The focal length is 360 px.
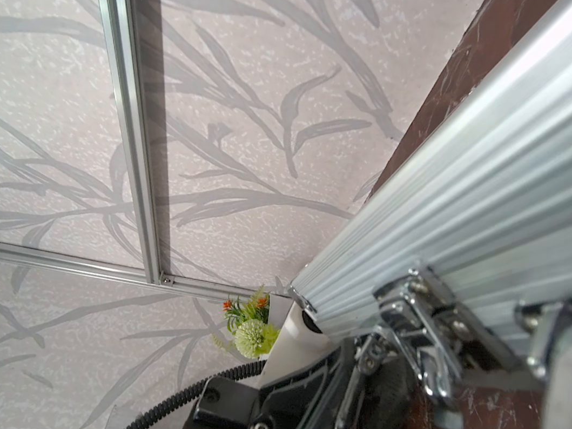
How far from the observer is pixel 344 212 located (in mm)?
718

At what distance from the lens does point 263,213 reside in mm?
751

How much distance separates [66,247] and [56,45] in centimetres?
52.7

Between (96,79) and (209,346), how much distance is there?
612mm

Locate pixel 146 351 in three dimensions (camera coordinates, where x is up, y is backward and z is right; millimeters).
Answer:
(-308, -895, -329)

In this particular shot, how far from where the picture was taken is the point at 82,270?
957 mm

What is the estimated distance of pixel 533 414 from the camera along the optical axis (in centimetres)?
20.6

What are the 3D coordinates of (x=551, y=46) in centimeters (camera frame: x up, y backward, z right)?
(2.3, -5.0, 3.8)

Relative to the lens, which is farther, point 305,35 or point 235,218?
point 235,218

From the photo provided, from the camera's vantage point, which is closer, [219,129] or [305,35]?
[305,35]

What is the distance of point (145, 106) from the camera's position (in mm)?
570

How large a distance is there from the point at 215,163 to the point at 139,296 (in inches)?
18.60

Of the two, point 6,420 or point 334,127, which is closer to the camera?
point 334,127

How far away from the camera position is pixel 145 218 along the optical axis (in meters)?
0.747

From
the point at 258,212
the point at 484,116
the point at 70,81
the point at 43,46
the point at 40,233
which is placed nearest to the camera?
the point at 484,116

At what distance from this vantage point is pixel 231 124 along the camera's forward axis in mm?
598

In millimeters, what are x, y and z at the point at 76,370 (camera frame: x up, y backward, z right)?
(-325, -846, -458)

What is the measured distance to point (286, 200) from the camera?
717 millimetres

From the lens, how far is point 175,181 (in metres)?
0.716

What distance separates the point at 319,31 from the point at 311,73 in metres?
0.055

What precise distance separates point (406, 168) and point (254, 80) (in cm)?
48.8

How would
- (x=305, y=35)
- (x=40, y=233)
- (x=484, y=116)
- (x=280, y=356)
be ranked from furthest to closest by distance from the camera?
(x=40, y=233), (x=305, y=35), (x=280, y=356), (x=484, y=116)

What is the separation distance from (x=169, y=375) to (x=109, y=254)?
309 millimetres
